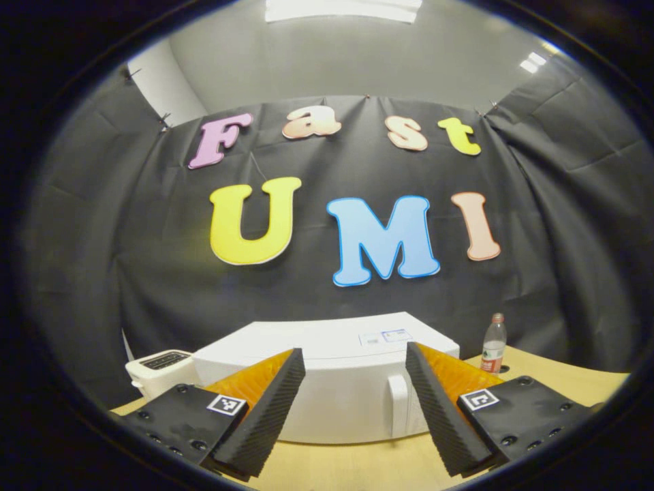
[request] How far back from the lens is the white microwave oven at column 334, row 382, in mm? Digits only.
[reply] 241
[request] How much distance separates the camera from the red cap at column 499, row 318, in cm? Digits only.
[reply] 38.5
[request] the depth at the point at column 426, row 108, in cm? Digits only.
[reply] 92.2
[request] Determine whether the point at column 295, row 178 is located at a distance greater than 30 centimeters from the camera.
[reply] yes
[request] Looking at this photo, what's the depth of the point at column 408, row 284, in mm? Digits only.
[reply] 648
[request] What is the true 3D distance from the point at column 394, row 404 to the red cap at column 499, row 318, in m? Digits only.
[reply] 0.383
